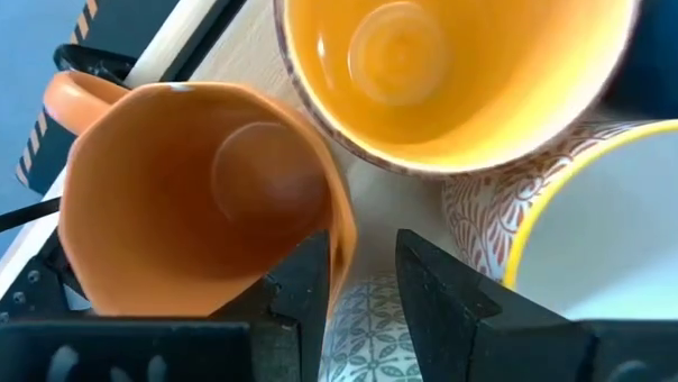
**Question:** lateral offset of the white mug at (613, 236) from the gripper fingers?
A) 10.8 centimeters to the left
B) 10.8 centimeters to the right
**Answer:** B

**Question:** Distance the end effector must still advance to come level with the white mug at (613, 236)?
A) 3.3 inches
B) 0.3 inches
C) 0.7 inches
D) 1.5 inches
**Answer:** D

